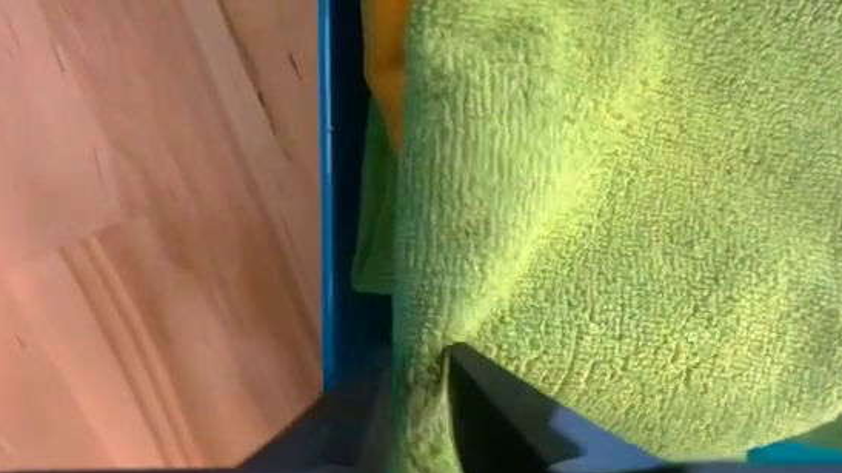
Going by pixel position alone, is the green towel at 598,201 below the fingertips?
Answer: No.
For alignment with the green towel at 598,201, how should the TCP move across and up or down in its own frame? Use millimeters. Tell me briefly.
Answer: Go 48 mm to the right and 29 mm up.
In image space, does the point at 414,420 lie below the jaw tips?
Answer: Yes.
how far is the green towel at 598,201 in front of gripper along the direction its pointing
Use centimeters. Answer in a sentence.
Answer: For the fingertips to be even with the green towel at 598,201, the arm must advance 3.2 cm.
